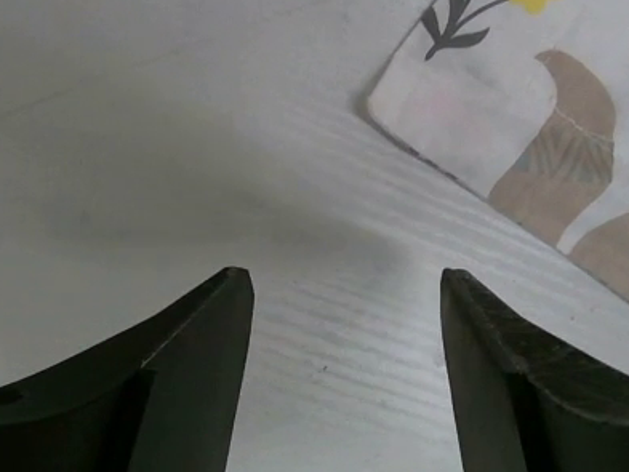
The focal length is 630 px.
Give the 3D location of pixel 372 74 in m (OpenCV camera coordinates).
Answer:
(0.014, -0.039, 0.150)

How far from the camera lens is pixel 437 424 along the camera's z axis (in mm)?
184

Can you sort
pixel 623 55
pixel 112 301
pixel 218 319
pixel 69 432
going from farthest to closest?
pixel 112 301 → pixel 623 55 → pixel 218 319 → pixel 69 432

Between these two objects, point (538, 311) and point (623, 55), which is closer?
point (623, 55)

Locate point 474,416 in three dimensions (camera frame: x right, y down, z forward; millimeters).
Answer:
(28, 31, 107)

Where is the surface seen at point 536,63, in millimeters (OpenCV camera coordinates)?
(54, -42, 147)

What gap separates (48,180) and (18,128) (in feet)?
0.045

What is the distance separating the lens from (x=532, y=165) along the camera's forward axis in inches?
6.13

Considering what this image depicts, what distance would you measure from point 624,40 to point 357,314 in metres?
0.098

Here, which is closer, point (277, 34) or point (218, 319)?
point (218, 319)

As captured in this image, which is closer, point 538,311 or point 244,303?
point 244,303

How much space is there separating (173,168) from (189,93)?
0.063ft

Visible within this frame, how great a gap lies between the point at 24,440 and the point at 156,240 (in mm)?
110

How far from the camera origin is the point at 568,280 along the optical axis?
0.168 metres

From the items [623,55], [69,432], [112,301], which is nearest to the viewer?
[69,432]

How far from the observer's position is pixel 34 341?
0.569 ft

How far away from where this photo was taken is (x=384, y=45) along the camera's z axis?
0.483 feet

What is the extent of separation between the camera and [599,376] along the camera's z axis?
0.261 ft

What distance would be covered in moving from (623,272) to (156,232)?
4.96 inches

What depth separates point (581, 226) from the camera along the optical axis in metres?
0.162

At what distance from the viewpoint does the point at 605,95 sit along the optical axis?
5.89 inches

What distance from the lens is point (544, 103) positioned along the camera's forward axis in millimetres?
150

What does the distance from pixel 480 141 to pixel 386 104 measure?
0.026m
